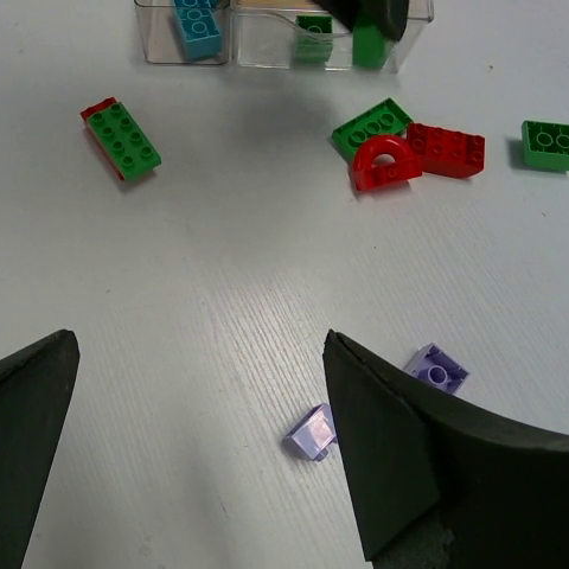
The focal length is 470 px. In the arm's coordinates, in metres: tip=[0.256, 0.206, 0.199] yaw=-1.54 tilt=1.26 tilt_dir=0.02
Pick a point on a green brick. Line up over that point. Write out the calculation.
Green brick: pixel (555, 147)
Going straight down, the gripper lands at: (200, 413)
Error right in the picture ≈ 0.286 m
Error up in the picture ≈ 0.209 m
Picture right, in the arm's axes = (cos(yaw), sin(yaw)) = (cos(-1.54), sin(-1.54)) = (0.031, -1.000)
Picture up, in the arm's axes = (-sin(yaw), cos(yaw)) = (1.000, 0.031)
Move = error right · picture right + error up · picture up = 0.286 · (0.031, -1.000) + 0.209 · (1.000, 0.031) = (0.218, -0.280) m
Target = tip + move = (0.256, 0.206) + (0.218, -0.280) = (0.474, -0.074) m
Length of the move = √(0.218² + (-0.280)²) = 0.355 m
Lined up to begin with (within 0.02 m)? 0.355 ≥ 0.02, so no
